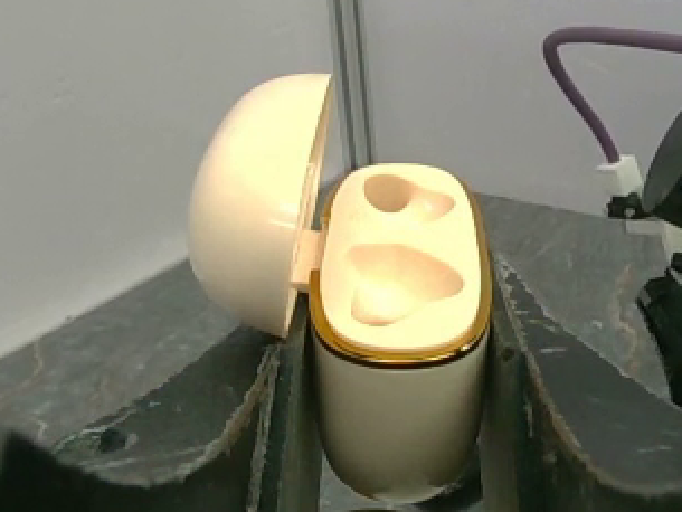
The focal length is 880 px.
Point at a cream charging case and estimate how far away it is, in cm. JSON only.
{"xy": [392, 269], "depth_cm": 11.3}
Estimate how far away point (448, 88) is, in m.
0.962
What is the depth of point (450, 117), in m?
0.970
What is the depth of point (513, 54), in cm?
90.0
